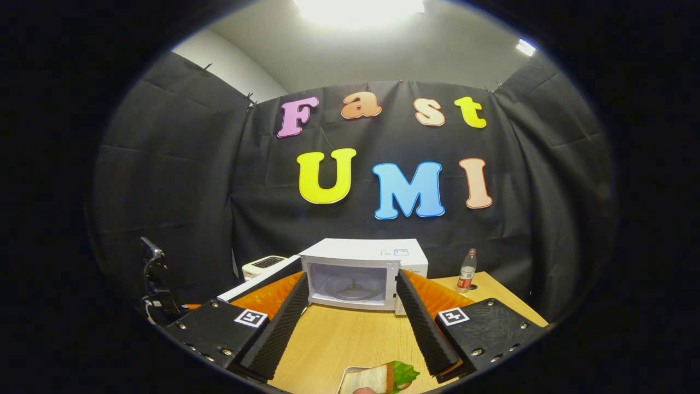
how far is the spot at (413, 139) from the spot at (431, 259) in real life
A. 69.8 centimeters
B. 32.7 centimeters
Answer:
A
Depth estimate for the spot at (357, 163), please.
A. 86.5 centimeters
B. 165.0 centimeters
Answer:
A
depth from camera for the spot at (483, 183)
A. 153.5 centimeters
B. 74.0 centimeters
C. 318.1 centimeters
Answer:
B
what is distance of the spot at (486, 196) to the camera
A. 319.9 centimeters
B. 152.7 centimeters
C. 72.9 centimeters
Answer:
C
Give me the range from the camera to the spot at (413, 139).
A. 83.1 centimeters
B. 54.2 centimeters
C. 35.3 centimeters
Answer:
A
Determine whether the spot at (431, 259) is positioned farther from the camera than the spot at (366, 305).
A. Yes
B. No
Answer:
A
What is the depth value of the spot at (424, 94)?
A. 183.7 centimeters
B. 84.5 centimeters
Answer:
B
